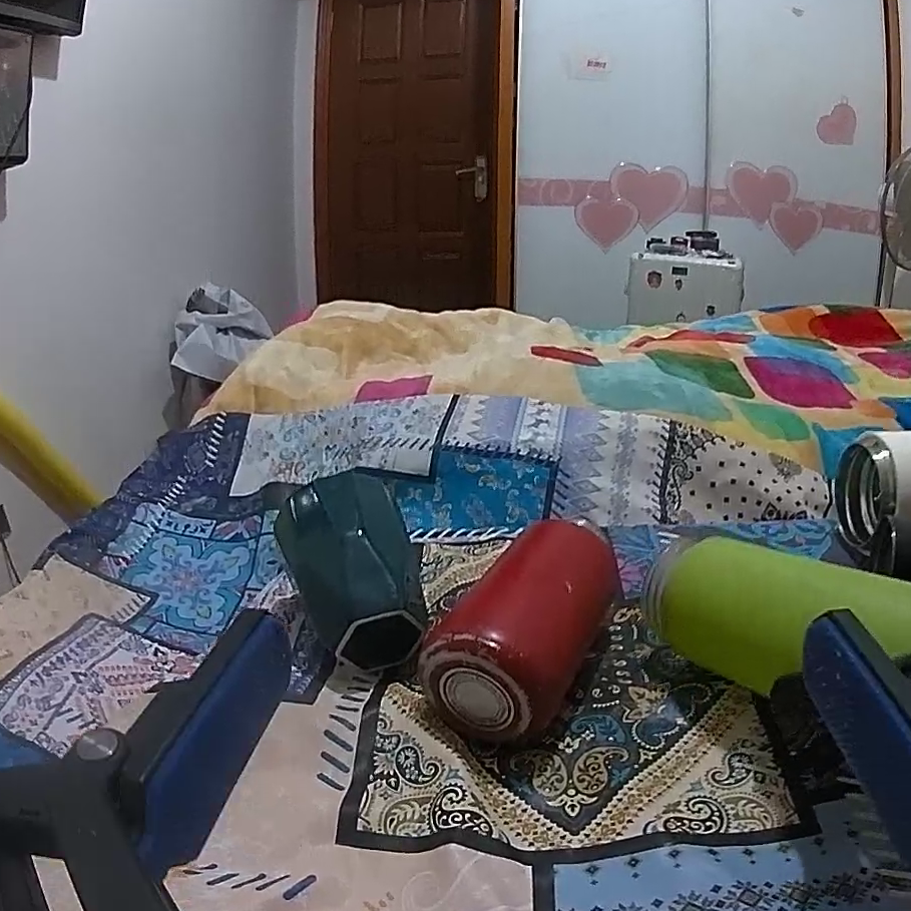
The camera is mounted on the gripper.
> Suppose the robot picks up the red cup located at (x=516, y=634), then the dark green faceted cup located at (x=345, y=575). Which way does its hand move between the picks, right or left?
Left
> To get the white case located at (x=681, y=285) out of the picture by the shortest sideways route, do I slide it left or right?
Right
> Compared with panning left, does panning the camera right carry more or less chance of the white case located at (x=681, y=285) blocking the middle of the view?
More
> Suppose a light puff of air blows the dark green faceted cup located at (x=345, y=575) slightly toward the camera's left. Do the dark green faceted cup located at (x=345, y=575) and the red cup located at (x=516, y=634) end up further apart or closer together?
Further apart
